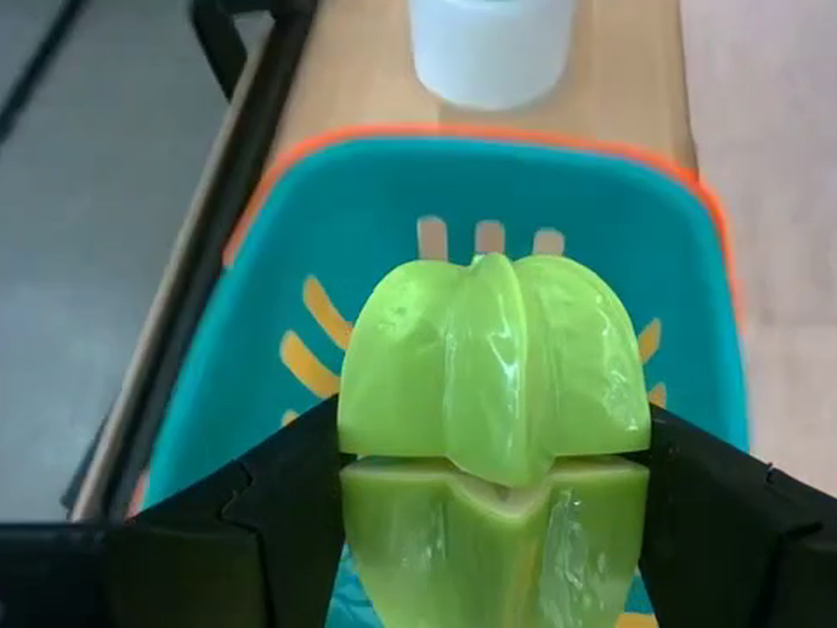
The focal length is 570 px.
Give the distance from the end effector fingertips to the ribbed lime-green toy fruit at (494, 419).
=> 2.9 cm
